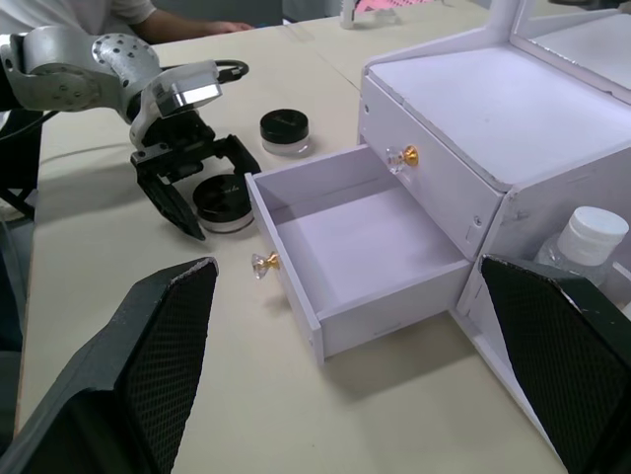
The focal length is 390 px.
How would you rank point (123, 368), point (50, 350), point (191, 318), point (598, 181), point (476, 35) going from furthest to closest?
point (476, 35) → point (50, 350) → point (598, 181) → point (191, 318) → point (123, 368)

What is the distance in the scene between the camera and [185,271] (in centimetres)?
8.2

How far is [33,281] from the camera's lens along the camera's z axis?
0.296m

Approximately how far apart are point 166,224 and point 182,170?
0.050 m

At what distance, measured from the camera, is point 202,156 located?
32.9 cm

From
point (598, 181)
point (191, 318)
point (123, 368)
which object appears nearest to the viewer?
point (123, 368)

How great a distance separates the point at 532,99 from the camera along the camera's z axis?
24.5 cm

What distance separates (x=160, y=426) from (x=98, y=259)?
0.938 feet

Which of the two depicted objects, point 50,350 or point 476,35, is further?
point 476,35

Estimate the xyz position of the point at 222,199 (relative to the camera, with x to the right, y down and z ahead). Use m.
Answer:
(-0.079, -0.026, 0.327)

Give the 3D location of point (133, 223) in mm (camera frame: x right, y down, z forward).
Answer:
(-161, -7, 339)

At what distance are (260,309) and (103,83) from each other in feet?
0.785

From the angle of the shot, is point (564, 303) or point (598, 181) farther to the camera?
point (598, 181)

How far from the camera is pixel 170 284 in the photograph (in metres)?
0.074

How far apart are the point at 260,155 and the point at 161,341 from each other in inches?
14.28

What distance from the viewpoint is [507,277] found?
0.301 feet

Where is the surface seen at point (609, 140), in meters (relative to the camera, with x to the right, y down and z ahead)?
(0.159, -0.049, 0.208)

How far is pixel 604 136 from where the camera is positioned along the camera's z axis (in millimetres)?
211

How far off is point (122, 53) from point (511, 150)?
1.054 feet

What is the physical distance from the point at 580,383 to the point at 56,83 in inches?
15.38

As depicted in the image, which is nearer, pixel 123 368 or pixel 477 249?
pixel 123 368

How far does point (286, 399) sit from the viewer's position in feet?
0.760

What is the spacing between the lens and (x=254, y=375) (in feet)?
0.790
